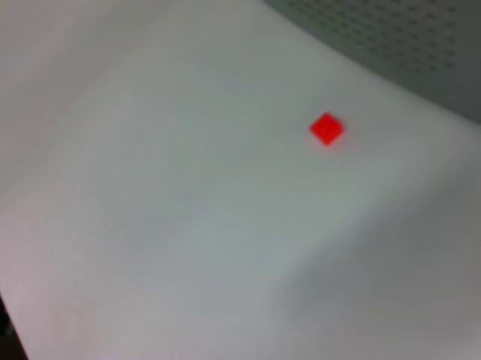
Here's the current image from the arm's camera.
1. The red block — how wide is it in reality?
approximately 0.7 in
